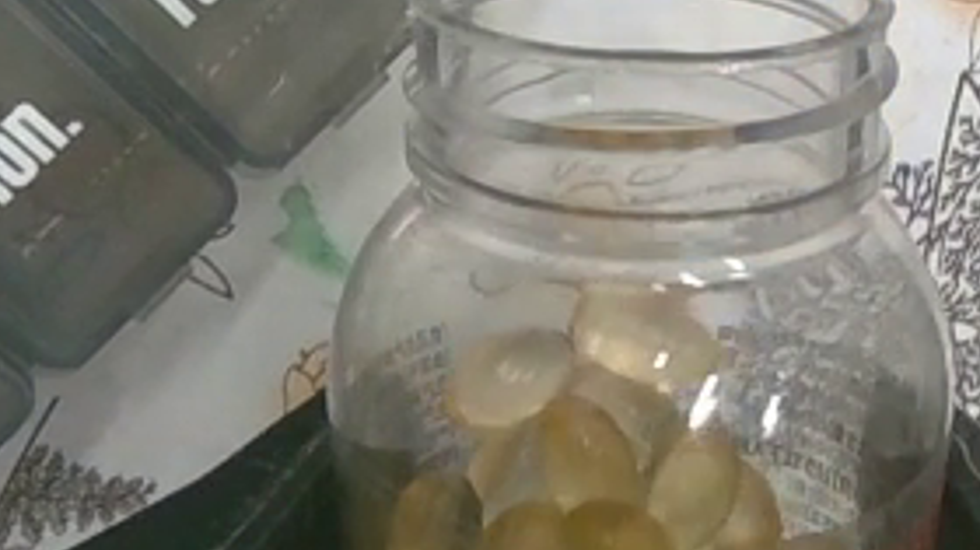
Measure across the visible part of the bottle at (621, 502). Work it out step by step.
Physical size: about 4.5 cm
Edge pixels: (348, 502), (936, 502)
Apparent size = 936 - 348 = 588 px
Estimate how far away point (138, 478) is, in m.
0.165
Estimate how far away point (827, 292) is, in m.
0.098
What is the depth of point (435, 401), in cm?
9.8
